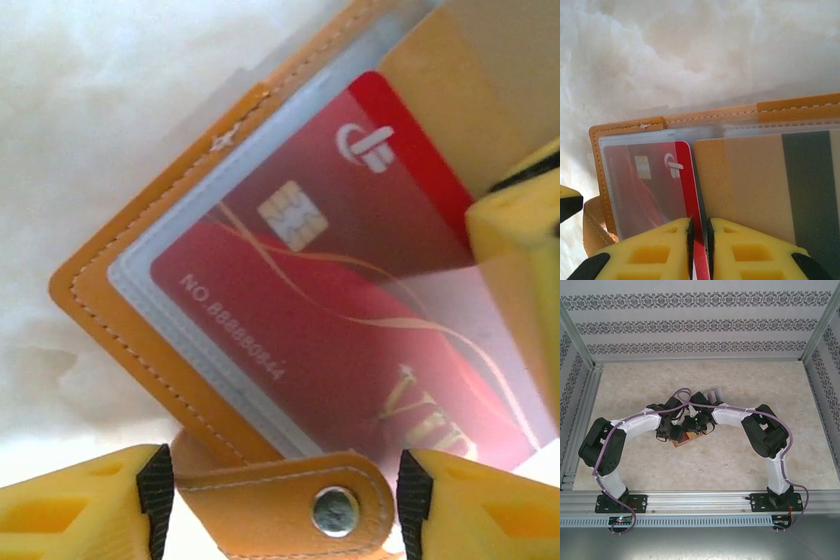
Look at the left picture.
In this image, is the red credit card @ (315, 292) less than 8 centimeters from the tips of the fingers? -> Yes.
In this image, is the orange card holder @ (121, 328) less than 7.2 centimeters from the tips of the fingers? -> Yes.
